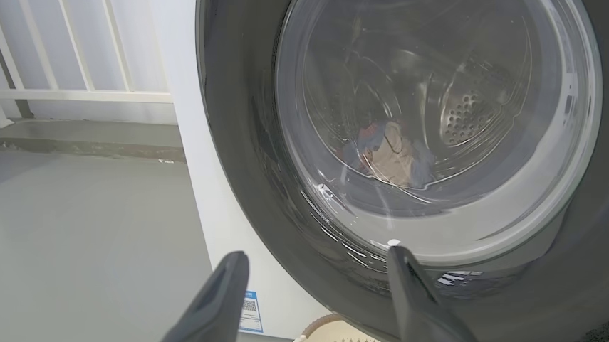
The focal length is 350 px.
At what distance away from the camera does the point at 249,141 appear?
1.340 ft

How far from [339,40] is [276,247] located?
0.261m

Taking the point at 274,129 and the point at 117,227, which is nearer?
the point at 274,129

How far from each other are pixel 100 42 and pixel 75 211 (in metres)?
0.610

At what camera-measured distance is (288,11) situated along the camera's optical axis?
360 millimetres

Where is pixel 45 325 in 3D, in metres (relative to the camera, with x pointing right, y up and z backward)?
(-0.533, -0.319, -0.708)

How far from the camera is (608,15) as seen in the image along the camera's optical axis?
0.278 metres

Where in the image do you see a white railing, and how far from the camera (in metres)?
(82, 95), 1.416 metres

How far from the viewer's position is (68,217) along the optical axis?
1.082 metres

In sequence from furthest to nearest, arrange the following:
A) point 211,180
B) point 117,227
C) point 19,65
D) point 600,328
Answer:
point 19,65 → point 117,227 → point 211,180 → point 600,328

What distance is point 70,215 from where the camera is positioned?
3.572 ft

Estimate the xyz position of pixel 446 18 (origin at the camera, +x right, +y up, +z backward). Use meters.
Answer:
(0.145, 0.156, -0.353)

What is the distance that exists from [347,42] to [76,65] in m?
1.366

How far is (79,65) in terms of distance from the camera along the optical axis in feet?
4.472

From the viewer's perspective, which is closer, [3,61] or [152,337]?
[152,337]

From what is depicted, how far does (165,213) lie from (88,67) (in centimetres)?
70.5

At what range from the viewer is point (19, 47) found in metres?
1.398

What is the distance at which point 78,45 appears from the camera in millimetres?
1313
